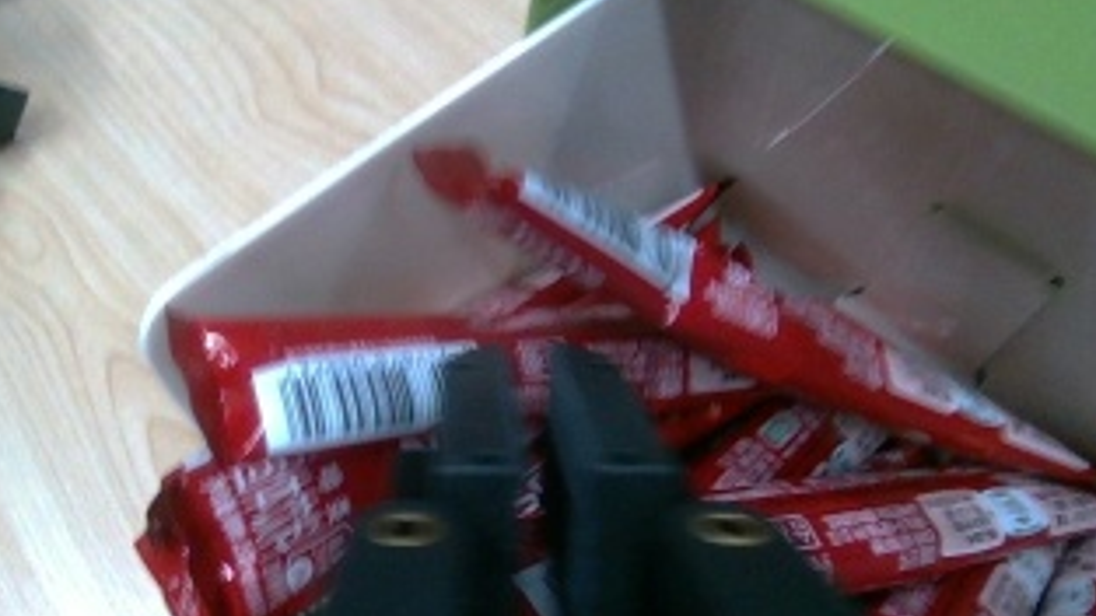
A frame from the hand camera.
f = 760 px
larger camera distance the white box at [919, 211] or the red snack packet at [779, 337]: white box
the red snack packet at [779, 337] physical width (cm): 1.3
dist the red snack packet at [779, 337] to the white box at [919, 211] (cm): 5.6
